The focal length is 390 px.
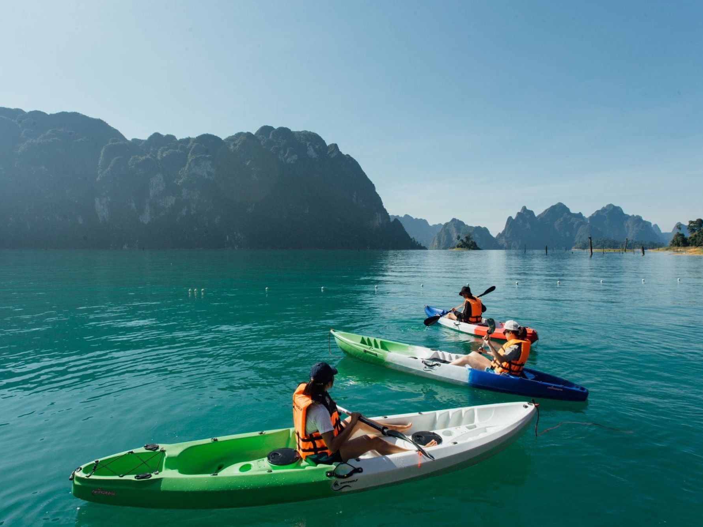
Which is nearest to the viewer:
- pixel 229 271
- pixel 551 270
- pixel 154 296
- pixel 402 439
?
pixel 402 439

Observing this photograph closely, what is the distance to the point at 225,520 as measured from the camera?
6.46 meters

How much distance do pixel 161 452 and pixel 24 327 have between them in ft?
58.3

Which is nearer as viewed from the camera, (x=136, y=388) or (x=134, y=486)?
(x=134, y=486)

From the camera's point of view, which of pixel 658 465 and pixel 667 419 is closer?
pixel 658 465

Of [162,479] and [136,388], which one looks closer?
[162,479]

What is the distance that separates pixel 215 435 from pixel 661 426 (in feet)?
35.1

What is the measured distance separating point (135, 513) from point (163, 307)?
20.5 m

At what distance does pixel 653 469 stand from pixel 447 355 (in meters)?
6.53

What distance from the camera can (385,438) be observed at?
797 cm

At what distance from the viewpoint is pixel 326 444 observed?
22.2 feet

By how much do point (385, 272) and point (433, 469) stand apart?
48.7 m

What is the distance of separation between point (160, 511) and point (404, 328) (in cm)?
1556

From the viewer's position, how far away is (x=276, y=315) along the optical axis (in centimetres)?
2340

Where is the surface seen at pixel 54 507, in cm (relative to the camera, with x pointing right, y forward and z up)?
(-515, 661, -423)

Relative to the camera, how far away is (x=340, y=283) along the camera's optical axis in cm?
4092

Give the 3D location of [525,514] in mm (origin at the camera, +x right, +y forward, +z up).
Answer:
(2942, 6739, -4264)

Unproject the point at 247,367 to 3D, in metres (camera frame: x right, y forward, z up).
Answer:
(-3.74, 13.91, -3.75)

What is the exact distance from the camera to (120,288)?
33.2 m

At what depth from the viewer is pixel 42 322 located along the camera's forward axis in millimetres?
20277

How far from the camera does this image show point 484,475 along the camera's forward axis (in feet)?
25.6

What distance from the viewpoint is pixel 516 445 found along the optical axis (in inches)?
352

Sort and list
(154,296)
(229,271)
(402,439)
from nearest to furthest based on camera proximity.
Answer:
(402,439) < (154,296) < (229,271)
